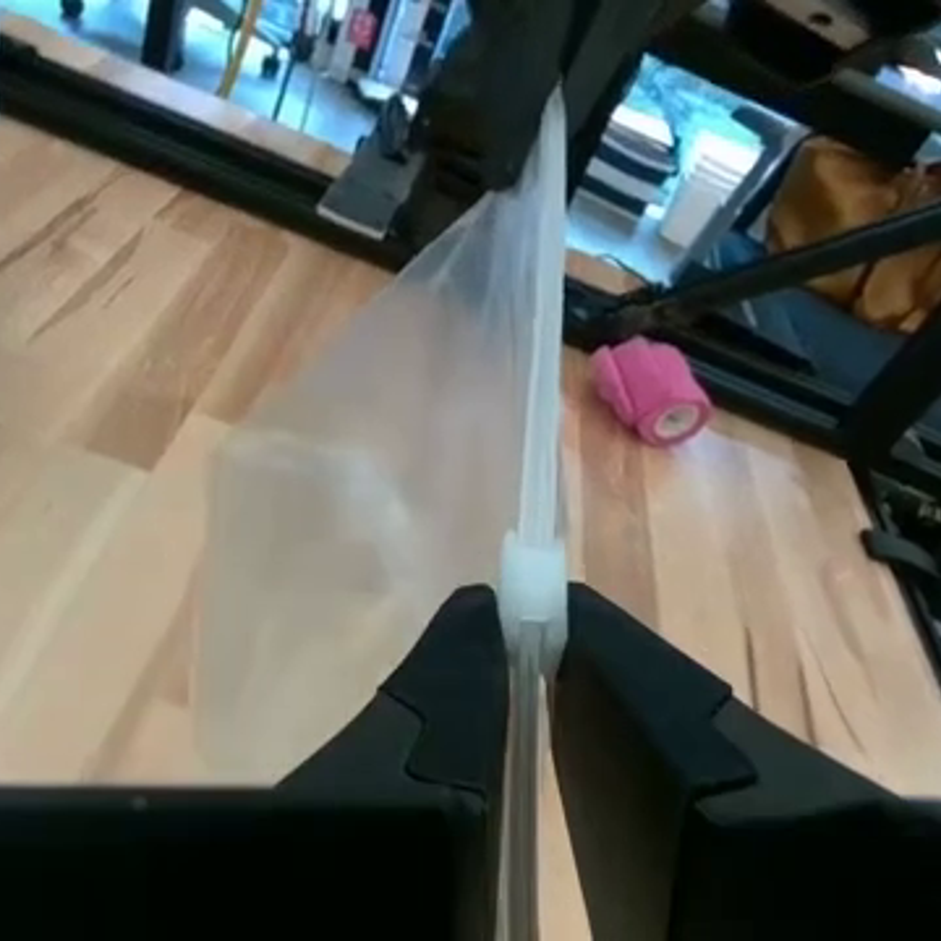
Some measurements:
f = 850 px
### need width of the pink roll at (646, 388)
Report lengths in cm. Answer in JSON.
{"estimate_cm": 5.8}

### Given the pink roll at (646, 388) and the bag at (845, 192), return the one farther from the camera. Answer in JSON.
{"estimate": "bag"}

